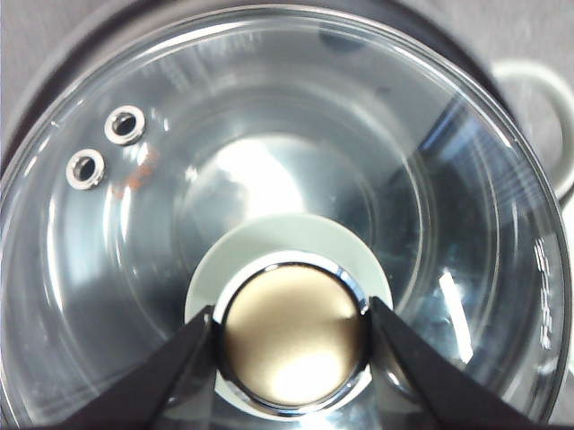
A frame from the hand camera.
Q: the camera and the point at (313, 330) less than 0.2 meters apart?
A: Yes
Q: The point at (310, 244) vs the point at (168, 46): is the first one nearer the camera?
A: Yes
Q: How far back from the lens is the point at (151, 39), in metres? Roughly is fine.
A: 0.16
Q: Compare the point at (283, 139) with the point at (302, 286): which one is closer to the camera?
A: point at (302, 286)
Q: I'd like to know the distance between the point at (283, 139) and the point at (313, 330). (in metres) Roughly is fine.
A: 0.17
